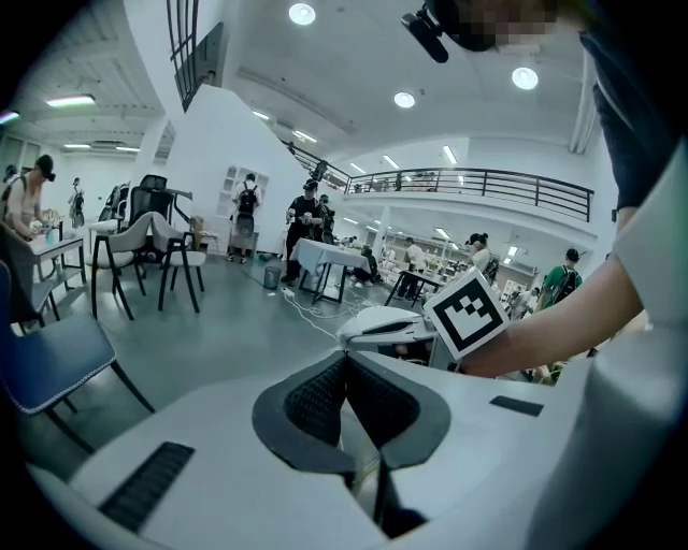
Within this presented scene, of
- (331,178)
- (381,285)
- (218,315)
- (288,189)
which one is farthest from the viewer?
(331,178)

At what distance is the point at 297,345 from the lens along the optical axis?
1.292m

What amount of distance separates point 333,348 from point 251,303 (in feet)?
3.500

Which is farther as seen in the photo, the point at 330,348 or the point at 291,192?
the point at 291,192

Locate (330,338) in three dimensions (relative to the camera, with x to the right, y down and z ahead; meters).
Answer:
(-0.136, 0.661, 1.523)

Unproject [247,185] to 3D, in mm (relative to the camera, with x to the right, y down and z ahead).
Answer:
(-1837, -1645, 2622)

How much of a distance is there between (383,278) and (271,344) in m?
4.498

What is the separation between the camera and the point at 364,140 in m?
6.169

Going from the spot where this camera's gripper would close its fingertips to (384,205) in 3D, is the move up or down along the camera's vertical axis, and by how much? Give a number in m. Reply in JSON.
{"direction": "up", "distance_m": 2.345}

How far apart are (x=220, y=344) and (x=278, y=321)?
0.613 m

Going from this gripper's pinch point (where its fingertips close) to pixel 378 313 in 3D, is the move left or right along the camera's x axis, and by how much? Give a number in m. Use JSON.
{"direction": "right", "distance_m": 0.130}

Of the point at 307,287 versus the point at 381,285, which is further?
the point at 381,285

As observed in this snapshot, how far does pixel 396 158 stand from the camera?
7.057 m

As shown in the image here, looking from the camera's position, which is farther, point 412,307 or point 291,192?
point 291,192

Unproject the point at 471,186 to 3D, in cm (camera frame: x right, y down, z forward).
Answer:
(348.7, -235.0, 351.0)

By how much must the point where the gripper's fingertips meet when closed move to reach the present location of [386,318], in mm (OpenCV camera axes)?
(154, 128, 494)

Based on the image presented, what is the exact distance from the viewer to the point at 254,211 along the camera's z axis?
2.734 m

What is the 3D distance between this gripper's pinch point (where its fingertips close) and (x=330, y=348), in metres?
1.419

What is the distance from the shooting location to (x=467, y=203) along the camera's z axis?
3.380 meters

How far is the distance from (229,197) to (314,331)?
11.487ft

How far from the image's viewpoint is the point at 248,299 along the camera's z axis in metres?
1.764

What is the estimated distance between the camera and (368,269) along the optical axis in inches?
92.09

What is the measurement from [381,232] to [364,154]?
14.666 ft

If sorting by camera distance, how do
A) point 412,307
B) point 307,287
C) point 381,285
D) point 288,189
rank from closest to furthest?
point 307,287 → point 412,307 → point 288,189 → point 381,285

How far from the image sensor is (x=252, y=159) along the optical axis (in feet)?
9.961

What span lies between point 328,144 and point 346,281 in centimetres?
798.4

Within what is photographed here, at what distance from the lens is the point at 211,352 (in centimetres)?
87.6
